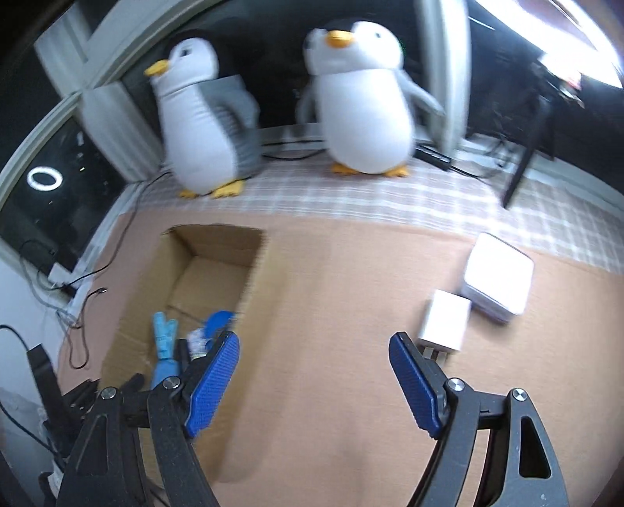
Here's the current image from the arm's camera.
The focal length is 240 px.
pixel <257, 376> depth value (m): 0.211
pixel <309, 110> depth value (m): 0.270
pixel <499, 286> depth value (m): 0.168
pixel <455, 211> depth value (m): 0.246
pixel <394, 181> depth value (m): 0.291
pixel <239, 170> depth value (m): 0.345
